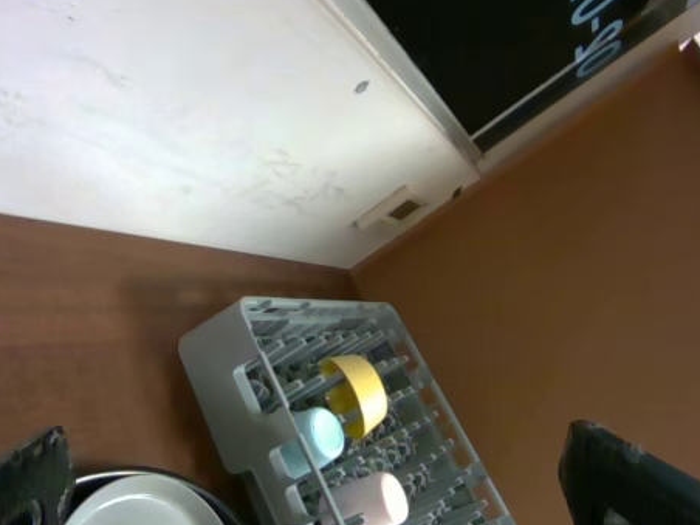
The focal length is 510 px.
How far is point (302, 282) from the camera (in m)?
0.971
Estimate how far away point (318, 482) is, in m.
0.502
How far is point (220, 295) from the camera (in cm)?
73.0
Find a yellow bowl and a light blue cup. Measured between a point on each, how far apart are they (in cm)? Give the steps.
Yellow bowl: pixel (358, 395), depth ~ 65.1 cm
Light blue cup: pixel (316, 423), depth ~ 54.3 cm
Offset across the image ~ 5.4 cm
Depth offset = 65.1 - 54.3 = 10.8 cm
Distance = sqrt(offset across the image**2 + depth offset**2) = sqrt(5.4**2 + 10.8**2) = 12.1 cm
